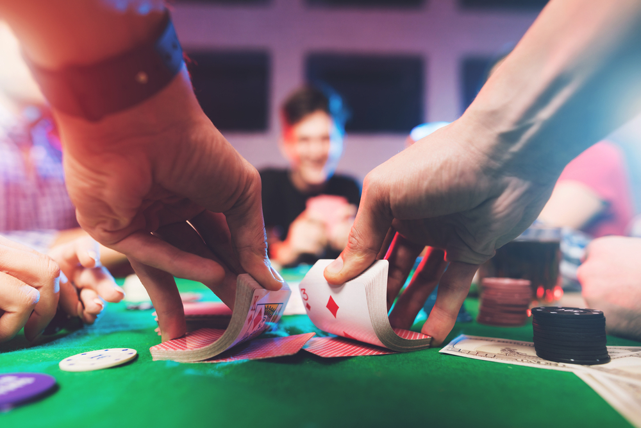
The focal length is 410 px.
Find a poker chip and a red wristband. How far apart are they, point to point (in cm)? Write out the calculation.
Poker chip: at (570, 335), depth ~ 21.7 cm
Red wristband: at (113, 77), depth ~ 17.1 cm
Difference across the image ~ 24.8 cm
Depth difference = 21.7 - 17.1 = 4.6 cm
Distance = sqrt(difference across the image**2 + depth difference**2) = sqrt(24.8**2 + 4.6**2) = 25.2 cm
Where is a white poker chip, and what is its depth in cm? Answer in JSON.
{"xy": [97, 359], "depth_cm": 21.5}
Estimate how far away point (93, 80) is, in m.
0.169
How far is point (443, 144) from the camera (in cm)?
22.2
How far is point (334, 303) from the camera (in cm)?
25.3
